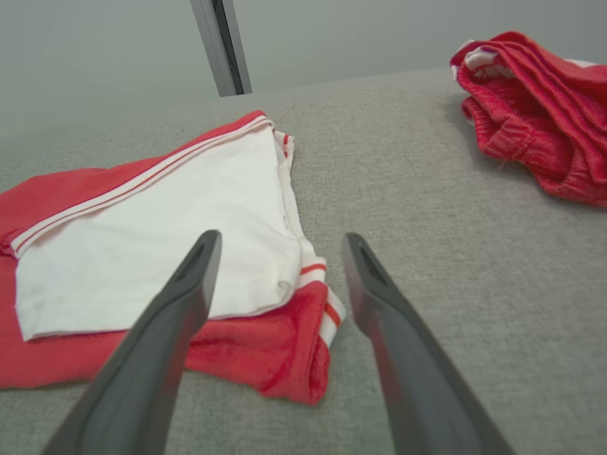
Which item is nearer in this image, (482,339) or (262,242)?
(482,339)

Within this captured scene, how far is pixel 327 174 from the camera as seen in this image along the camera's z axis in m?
0.205

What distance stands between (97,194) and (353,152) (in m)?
0.171

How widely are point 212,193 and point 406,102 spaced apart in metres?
0.192

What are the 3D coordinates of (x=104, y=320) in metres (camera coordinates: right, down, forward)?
(-0.089, 0.042, 0.133)

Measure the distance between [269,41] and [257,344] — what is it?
2.005 feet

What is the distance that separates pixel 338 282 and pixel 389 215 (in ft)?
0.168

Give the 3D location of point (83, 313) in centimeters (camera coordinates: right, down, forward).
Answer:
(-10.1, 4.0, 13.6)

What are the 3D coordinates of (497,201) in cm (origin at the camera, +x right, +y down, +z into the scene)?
(10.5, -1.4, 17.3)

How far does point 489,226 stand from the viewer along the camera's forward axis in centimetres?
16.2

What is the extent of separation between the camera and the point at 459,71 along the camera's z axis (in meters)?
0.221

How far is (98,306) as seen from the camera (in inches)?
5.42

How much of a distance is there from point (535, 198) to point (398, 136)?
95 millimetres

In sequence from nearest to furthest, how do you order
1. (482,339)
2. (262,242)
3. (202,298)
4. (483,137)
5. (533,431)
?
(202,298) < (533,431) < (482,339) < (262,242) < (483,137)

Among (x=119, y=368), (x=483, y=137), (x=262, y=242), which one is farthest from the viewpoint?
(x=483, y=137)

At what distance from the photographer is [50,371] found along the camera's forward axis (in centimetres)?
12.5

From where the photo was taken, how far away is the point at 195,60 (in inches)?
23.28

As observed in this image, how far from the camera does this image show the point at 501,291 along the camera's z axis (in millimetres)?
137

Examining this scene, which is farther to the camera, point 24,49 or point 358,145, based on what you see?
point 24,49

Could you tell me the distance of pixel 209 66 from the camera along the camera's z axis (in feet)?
1.972

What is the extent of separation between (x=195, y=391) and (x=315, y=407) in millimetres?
48

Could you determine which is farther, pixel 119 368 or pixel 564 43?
pixel 564 43

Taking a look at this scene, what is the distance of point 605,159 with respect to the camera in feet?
0.485
